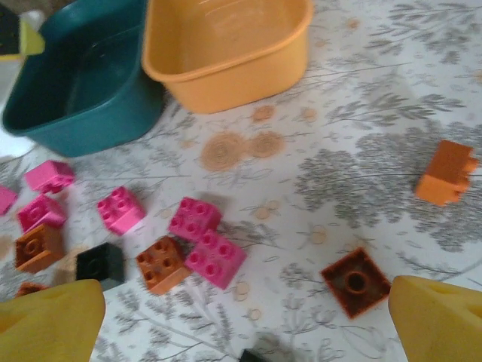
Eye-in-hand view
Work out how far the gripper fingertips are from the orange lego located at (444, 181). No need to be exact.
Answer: About 16 centimetres.
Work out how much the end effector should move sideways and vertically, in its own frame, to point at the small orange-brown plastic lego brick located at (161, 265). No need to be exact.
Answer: It's 6 centimetres to the left and 8 centimetres down in the gripper's frame.
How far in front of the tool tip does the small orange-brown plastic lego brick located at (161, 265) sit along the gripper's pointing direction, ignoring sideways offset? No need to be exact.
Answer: About 10 centimetres.
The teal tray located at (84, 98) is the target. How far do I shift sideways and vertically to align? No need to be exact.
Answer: Left by 21 centimetres and up by 1 centimetre.
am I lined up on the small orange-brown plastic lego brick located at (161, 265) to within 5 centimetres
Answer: No.
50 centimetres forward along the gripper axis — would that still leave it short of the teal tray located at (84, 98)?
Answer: No.
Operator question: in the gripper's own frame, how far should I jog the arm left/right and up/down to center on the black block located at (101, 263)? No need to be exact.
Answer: To center the black block located at (101, 263) on the tool axis, the gripper moves 11 centimetres to the left and 9 centimetres down.
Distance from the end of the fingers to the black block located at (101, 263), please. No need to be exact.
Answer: About 18 centimetres.
